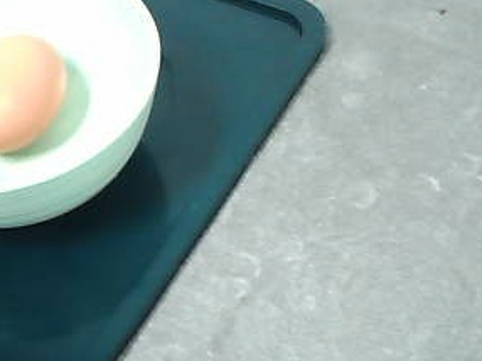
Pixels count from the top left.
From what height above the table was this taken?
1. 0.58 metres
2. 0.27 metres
2

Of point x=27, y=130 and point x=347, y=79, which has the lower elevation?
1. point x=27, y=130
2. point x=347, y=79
2

